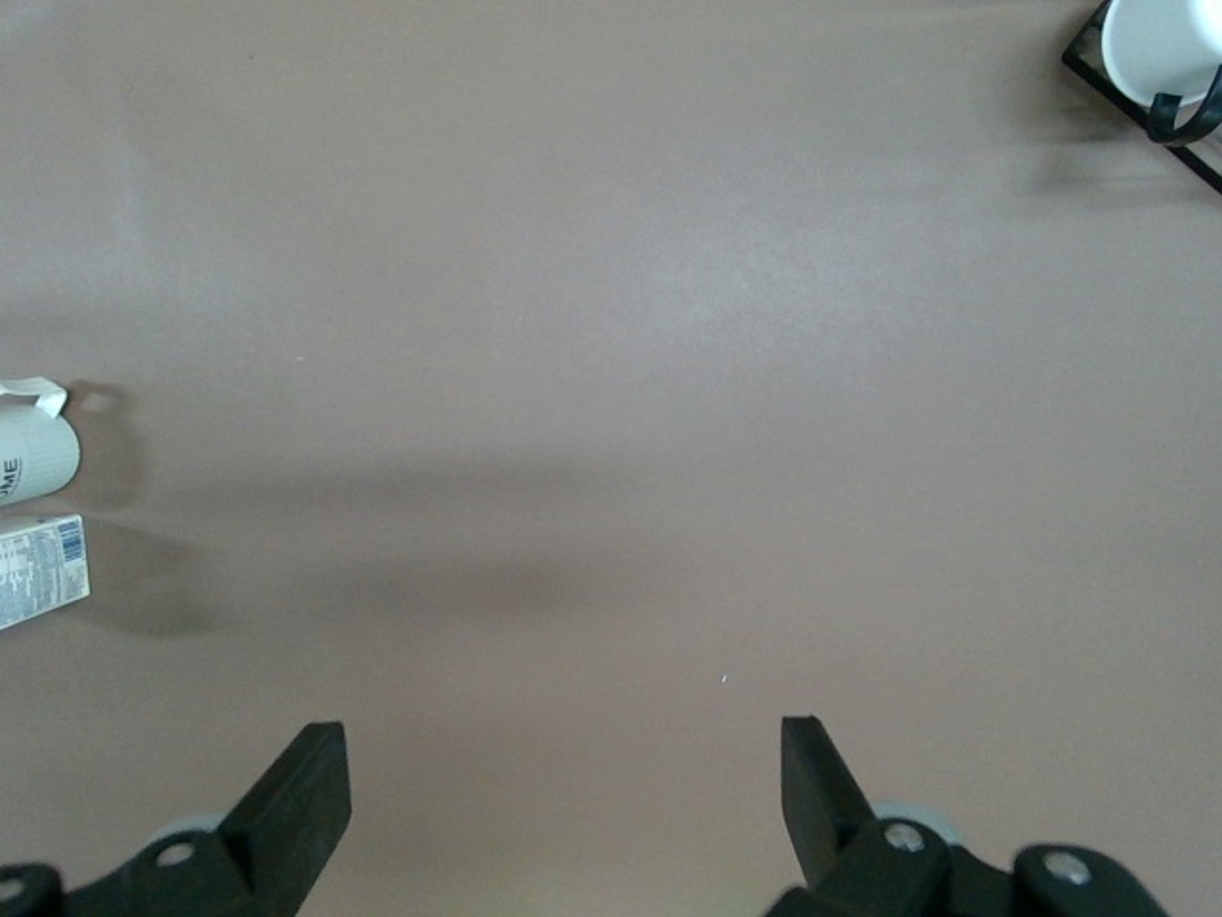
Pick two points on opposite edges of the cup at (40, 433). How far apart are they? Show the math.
Real size ≈ 9.5 cm
Endpoints: (40, 379), (40, 495)
Size in the image = 495 - 379 = 116 px
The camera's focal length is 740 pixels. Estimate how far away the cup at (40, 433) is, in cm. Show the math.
Distance = focal length * real size / size in the image = 740 * 9.5 / 116 = 60.6 cm
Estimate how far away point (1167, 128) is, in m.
0.492
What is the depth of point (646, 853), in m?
0.648
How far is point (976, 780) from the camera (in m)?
0.628
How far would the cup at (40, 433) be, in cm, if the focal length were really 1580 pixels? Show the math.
Distance = focal length * real size / size in the image = 1580 * 9.5 / 116 = 129.4 cm
